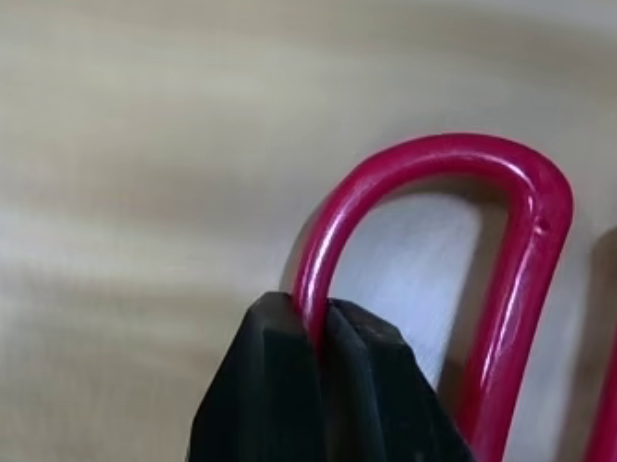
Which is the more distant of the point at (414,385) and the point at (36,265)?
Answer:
the point at (36,265)
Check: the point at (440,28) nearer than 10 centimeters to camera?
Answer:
nope
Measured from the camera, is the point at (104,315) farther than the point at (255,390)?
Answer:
yep
